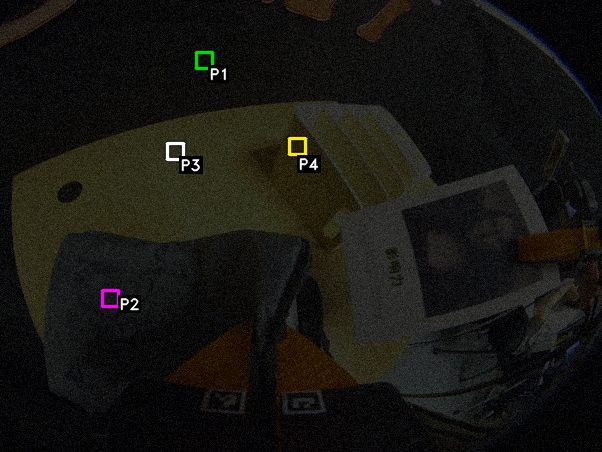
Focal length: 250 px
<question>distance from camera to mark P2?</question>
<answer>About 9.7 inches</answer>
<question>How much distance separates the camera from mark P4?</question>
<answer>About 16.8 inches</answer>
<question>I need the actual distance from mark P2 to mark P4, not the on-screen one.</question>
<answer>About 16.6 inches</answer>
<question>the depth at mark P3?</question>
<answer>About 19.1 inches</answer>
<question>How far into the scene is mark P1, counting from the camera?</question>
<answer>About 15.5 inches</answer>
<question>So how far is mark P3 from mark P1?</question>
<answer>About 10.1 inches</answer>
